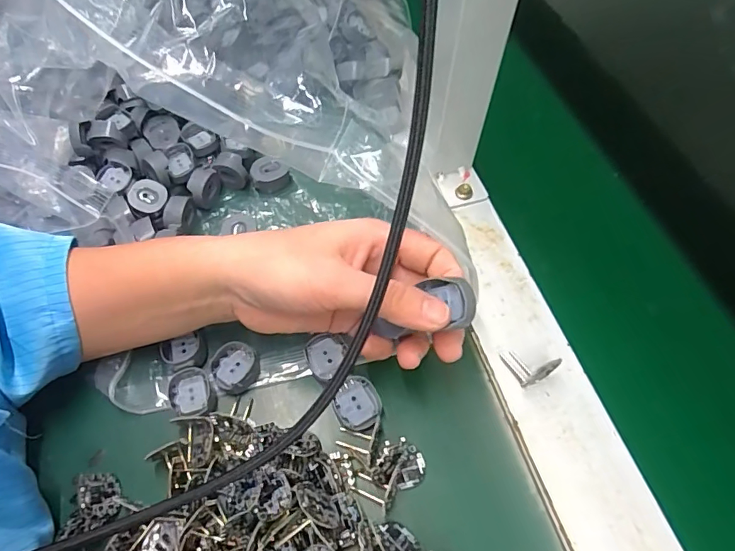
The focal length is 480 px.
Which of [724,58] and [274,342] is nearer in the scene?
[274,342]

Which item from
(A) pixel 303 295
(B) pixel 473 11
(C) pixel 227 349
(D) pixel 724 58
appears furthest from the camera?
(D) pixel 724 58

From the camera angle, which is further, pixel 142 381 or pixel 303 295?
pixel 142 381

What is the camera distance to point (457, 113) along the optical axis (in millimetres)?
311

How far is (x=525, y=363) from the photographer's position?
28.9 centimetres

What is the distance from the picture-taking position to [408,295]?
0.22 metres

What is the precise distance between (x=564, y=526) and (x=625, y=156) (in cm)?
49.2

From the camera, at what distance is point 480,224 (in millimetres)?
335

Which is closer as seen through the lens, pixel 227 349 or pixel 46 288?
pixel 46 288

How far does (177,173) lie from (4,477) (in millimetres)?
219

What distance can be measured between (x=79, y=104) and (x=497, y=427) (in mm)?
399

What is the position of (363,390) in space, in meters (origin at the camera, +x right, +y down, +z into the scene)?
(-0.004, 0.064, 0.269)

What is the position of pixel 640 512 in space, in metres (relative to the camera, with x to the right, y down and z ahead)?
(0.127, 0.113, 0.253)

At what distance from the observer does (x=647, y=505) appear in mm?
256

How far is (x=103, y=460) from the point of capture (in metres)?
0.26

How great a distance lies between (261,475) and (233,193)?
20.7 cm

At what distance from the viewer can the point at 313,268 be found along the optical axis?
21.7 centimetres

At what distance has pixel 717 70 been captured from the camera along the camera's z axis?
592 mm

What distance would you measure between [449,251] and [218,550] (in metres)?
0.19

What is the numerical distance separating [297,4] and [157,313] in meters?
0.20

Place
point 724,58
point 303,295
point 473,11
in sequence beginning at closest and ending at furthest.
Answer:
point 303,295 < point 473,11 < point 724,58

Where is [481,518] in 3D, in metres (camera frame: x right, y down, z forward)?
(0.054, 0.121, 0.250)

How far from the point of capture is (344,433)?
26.3cm
